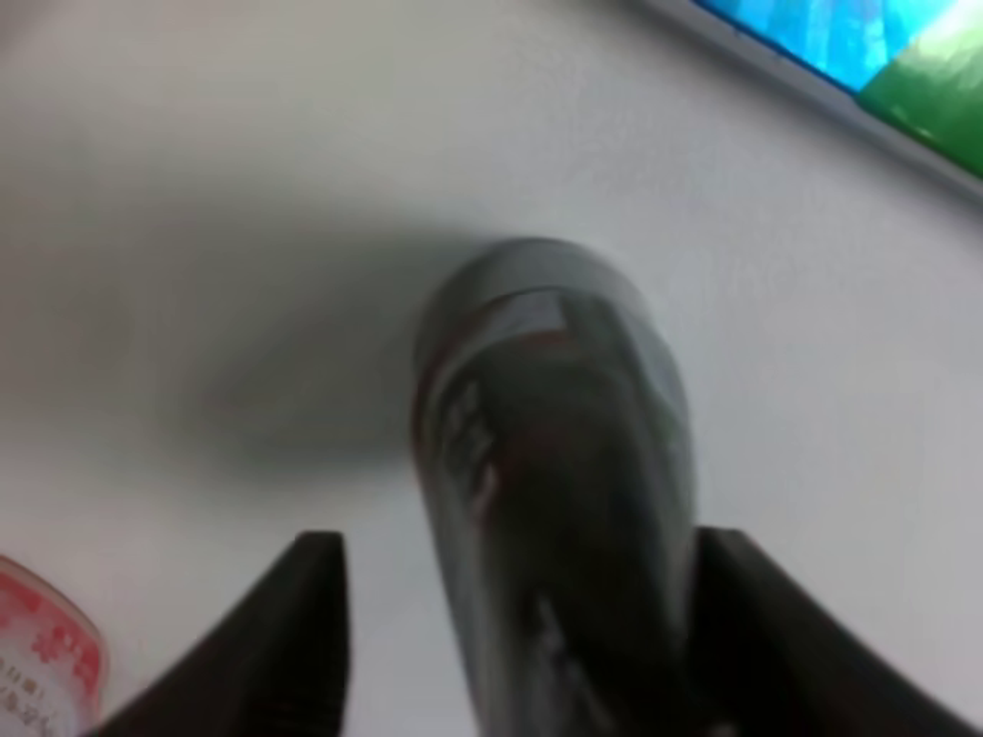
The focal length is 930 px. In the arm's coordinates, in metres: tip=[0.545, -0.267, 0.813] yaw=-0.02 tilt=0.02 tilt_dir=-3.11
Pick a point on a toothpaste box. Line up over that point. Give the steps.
Toothpaste box: at (859, 46)
Going straight down, the gripper lands at: (502, 381)
Offset right in the image ≈ 0.043 m
Offset up in the image ≈ 0.066 m
Image right, in the arm's axes = (cos(yaw), sin(yaw)) = (cos(-0.02), sin(-0.02)) = (1.000, -0.020)
Image up, in the arm's axes = (-sin(yaw), cos(yaw)) = (0.020, 1.000)
Move = offset right × image right + offset up × image up = 0.043 × (1.000, -0.020) + 0.066 × (0.020, 1.000) = (0.044, 0.065) m
Target = tip + move = (0.545, -0.267) + (0.044, 0.065) = (0.589, -0.202) m
Length of the move = √(0.044² + 0.065²) = 0.078 m
Already lined up (within 0.02 m)? 0.078 ≥ 0.02, so no
